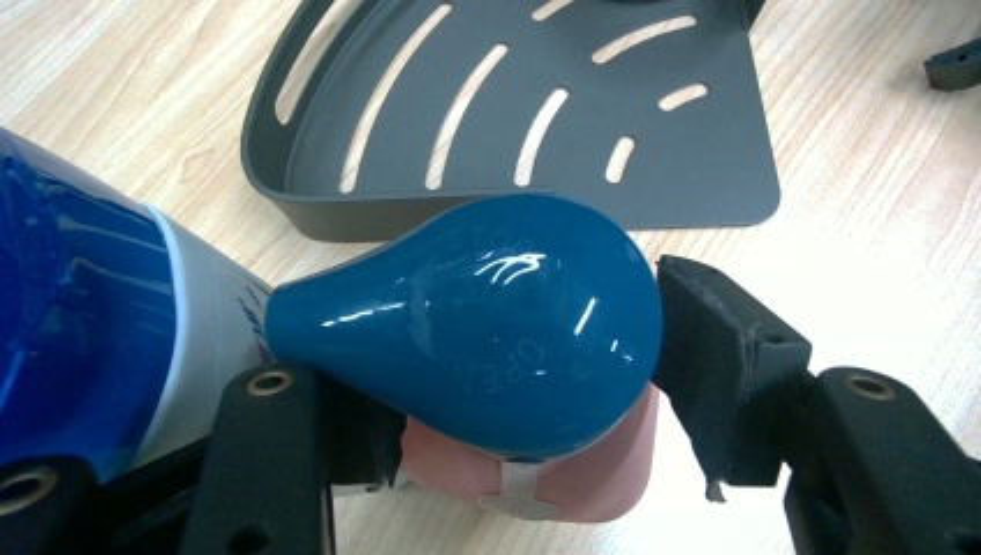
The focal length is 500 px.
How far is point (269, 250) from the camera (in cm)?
22.8
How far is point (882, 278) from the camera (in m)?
0.204
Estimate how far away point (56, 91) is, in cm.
26.7
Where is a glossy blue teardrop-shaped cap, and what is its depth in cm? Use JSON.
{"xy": [484, 324], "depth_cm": 6.4}
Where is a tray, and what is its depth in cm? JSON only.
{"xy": [475, 98], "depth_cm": 24.3}
